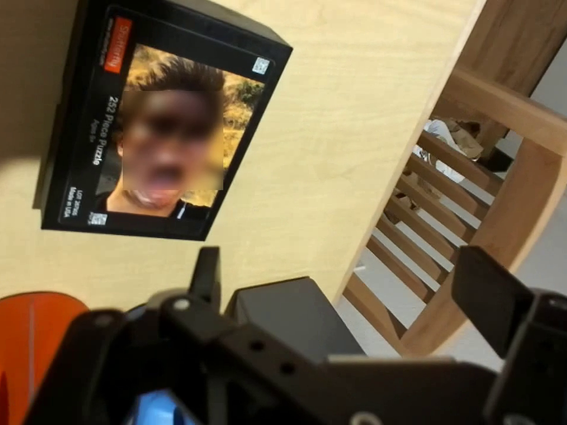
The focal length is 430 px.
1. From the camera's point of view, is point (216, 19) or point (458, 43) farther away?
point (458, 43)
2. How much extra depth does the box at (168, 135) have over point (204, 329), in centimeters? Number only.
23.0
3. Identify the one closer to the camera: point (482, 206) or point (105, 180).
point (105, 180)
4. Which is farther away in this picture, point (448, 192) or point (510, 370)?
point (448, 192)
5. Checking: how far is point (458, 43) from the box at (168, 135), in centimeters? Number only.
32.1
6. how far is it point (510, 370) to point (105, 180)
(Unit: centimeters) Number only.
31.2
